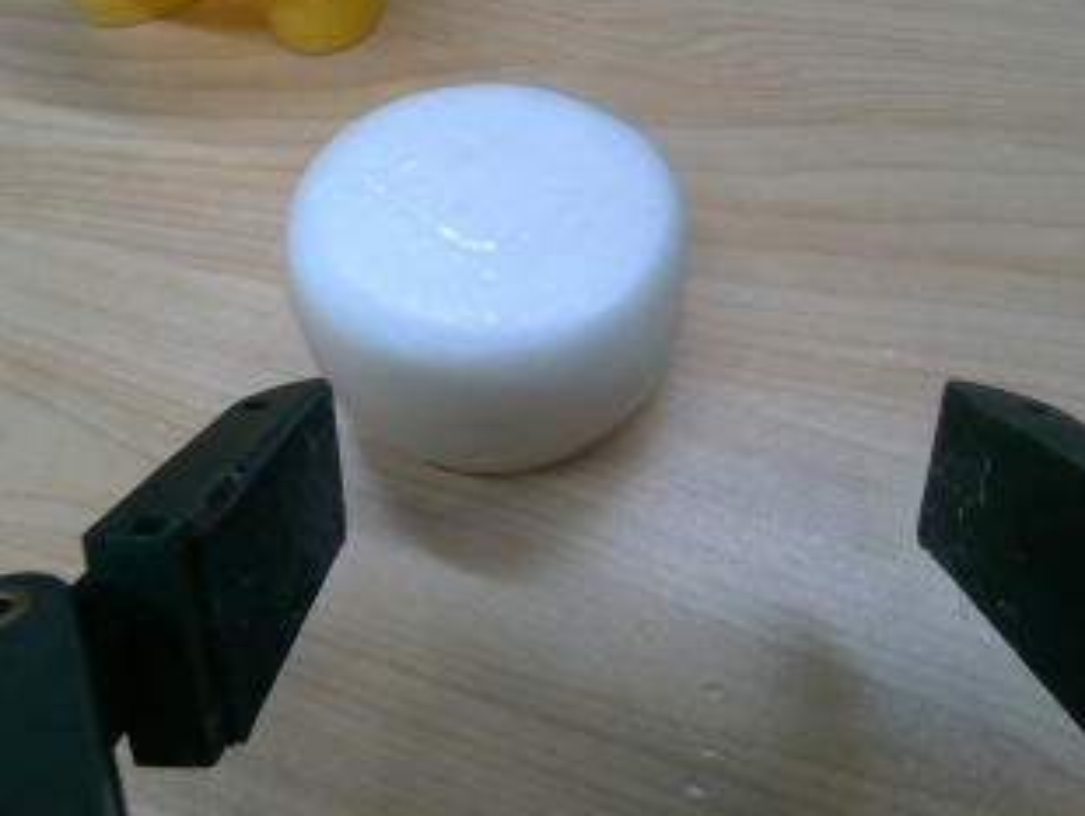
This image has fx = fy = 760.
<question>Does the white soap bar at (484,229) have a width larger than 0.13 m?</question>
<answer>no</answer>
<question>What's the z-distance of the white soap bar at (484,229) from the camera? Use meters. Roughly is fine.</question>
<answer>approximately 0.11 m</answer>
